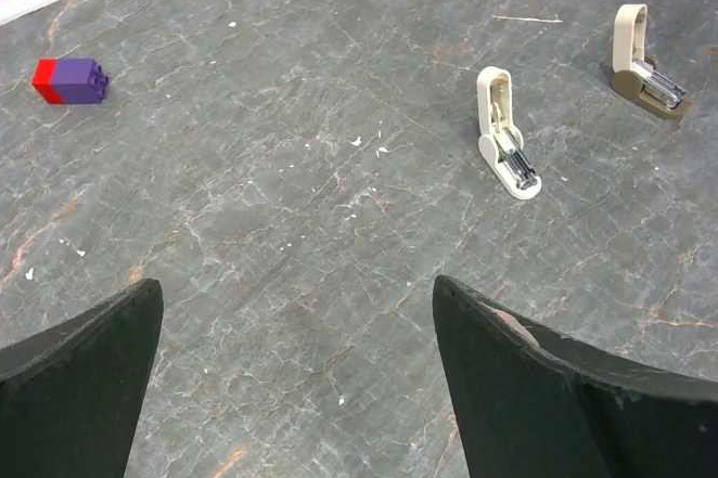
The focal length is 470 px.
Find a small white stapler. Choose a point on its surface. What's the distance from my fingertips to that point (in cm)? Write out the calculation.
Where the fingertips would meet: at (295, 289), depth ≈ 14.9 cm
Small white stapler: at (499, 139), depth ≈ 39.9 cm
Forward = object depth - fingertip depth = 39.9 - 14.9 = 25.0 cm
Right of the fingertips ≈ 17.1 cm
Down from the fingertips ≈ -9.6 cm
Total distance = √(forward² + right² + down²) = √(25.0² + 17.1² + (-9.6)²) = 31.8 cm
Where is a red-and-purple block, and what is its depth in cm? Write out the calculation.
Location: (68, 81)
Edges: (71, 59), (71, 104)
Size in the image = 104 - 59 = 45 px
True size ≈ 4.4 cm
Distance from the camera = focal length × true size / size in the image = 470 × 4.4 / 45 = 46.0 cm
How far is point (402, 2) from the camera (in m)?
0.500
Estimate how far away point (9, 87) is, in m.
0.495
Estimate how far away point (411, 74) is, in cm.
46.1
